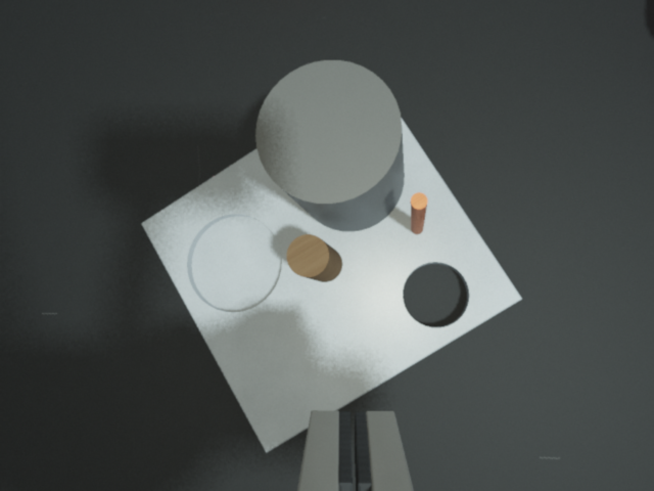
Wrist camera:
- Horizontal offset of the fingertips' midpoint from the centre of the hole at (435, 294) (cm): 4.1 centimeters
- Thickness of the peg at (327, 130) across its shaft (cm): 4.9 centimeters
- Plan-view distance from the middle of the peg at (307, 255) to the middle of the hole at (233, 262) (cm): 4.2 centimeters
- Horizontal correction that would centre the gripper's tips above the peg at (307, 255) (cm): 5.3 centimeters
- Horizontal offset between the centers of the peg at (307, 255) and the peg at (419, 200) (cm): 4.4 centimeters
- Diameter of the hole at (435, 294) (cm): 2.8 centimeters
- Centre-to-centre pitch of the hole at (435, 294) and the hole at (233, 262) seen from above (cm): 9.2 centimeters
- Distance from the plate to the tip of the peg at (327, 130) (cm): 6.8 centimeters
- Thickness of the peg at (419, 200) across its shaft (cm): 0.6 centimeters
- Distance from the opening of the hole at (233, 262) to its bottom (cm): 0.6 centimeters
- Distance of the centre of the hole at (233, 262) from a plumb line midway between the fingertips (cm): 8.2 centimeters
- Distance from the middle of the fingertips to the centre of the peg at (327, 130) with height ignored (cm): 8.7 centimeters
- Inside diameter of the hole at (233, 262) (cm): 4.5 centimeters
